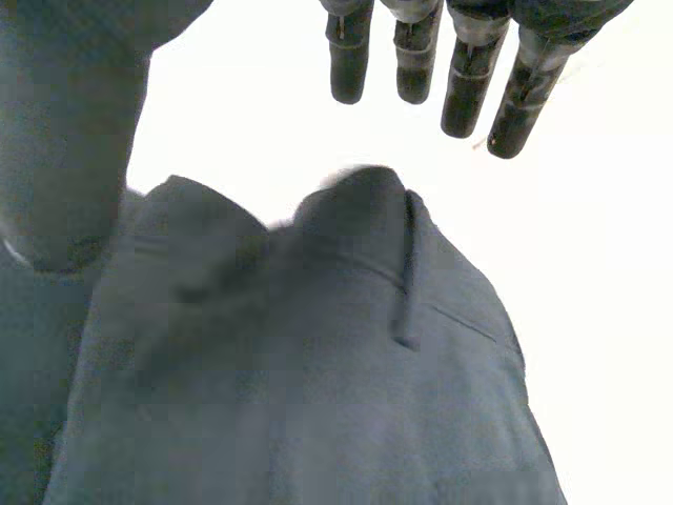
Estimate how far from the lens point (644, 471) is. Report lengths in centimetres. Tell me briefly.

51.7 centimetres or so.

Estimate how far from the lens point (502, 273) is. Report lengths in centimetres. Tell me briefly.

60.4 centimetres or so.

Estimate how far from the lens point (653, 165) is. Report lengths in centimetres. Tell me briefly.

61.7 centimetres or so.

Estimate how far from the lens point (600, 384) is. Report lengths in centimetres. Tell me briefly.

58.1 centimetres or so.

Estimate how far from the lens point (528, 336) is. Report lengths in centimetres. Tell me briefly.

51.7 centimetres or so.

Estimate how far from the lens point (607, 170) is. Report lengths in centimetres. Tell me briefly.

66.6 centimetres or so.

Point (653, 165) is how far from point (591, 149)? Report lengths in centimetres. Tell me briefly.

10.1 centimetres or so.

